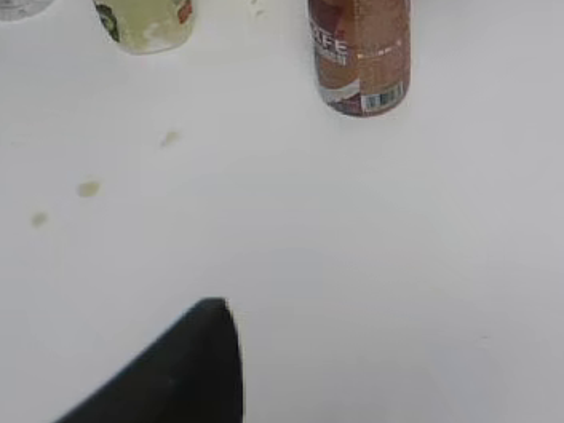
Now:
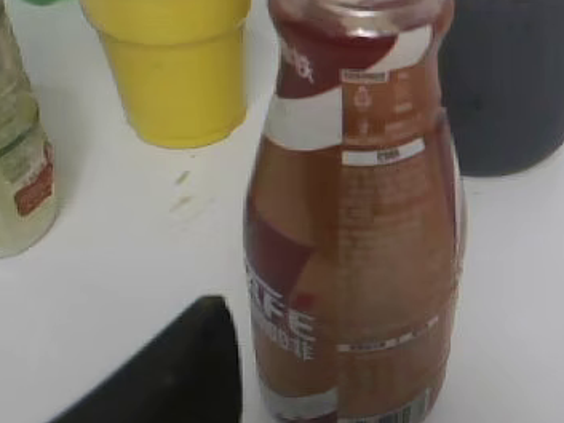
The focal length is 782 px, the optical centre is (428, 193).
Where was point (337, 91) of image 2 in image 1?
out of view
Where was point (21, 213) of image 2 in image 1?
[180, 22]
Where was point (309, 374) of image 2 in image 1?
[345, 72]
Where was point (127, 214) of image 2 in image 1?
[230, 22]
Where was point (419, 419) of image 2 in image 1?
[399, 99]
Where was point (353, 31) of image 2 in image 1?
out of view
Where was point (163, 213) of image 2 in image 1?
[249, 20]
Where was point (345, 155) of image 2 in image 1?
out of view
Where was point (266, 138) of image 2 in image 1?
out of view
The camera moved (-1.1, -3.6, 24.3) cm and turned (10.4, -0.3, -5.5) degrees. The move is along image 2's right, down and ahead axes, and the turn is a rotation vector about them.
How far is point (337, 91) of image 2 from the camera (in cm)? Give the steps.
Same point in image 1: out of view, so can't triangulate
Estimated depth ≈ 15.1 cm
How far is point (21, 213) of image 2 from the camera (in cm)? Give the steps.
Same point in image 1: (180, 22)
Lens distortion: small
Without the rotation = (180, 22) rotated by (-10.4, 0.3, 5.5) degrees = (201, 145)
Disparity in x = 201 - 21 = 180 px
Pixels from centre = 201 - 428 = -227 px
Depth = (focal length * move right - pixels from centre * move ahead) / disparity = (782 * (-1.1) - (-227) * 24.3) / 180 = (-860.2 - (-5516.1)) / 180 = 4655.9 / 180 = 25.9 cm
